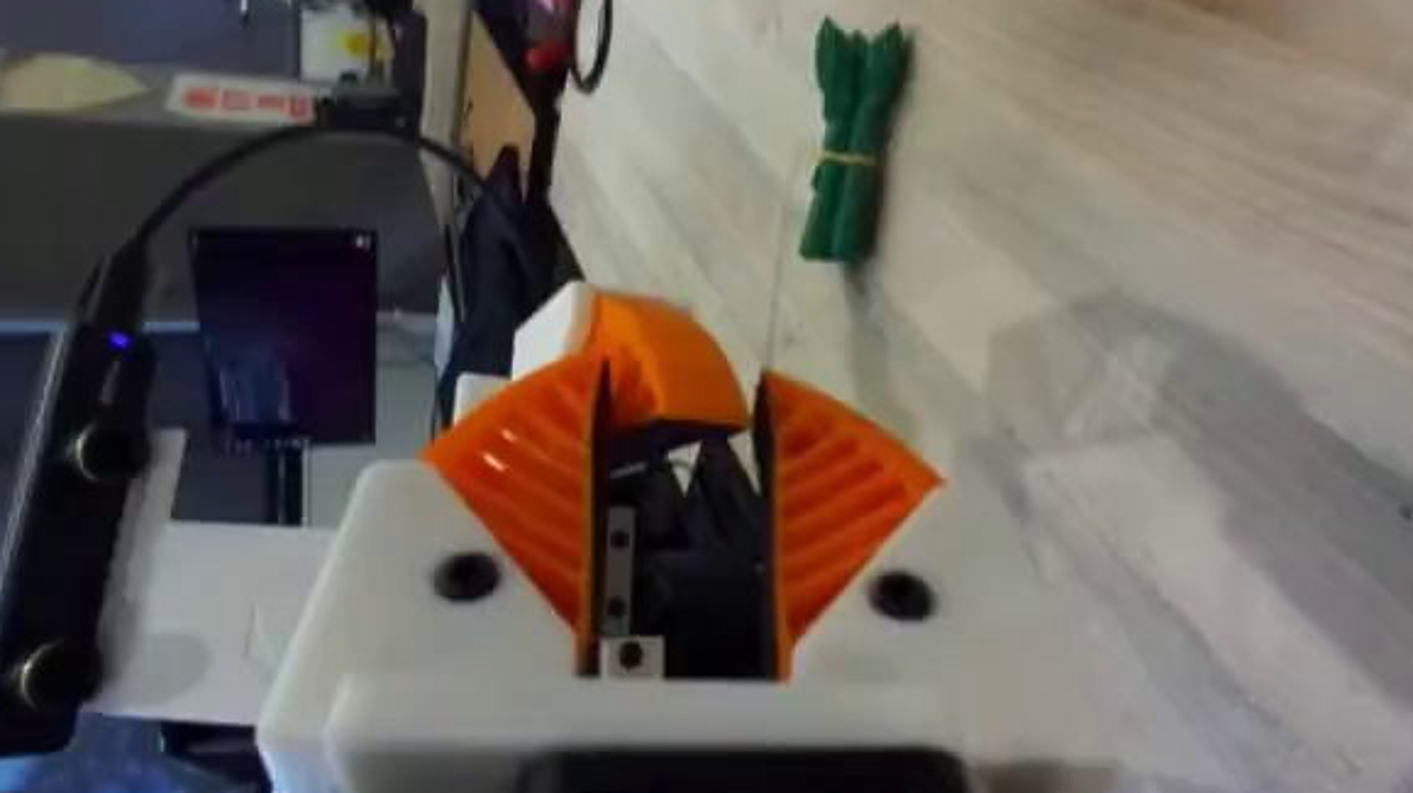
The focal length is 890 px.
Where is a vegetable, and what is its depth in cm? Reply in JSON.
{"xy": [850, 130], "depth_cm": 37.1}
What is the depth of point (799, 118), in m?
0.439
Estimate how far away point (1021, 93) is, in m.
0.304
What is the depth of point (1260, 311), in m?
0.227
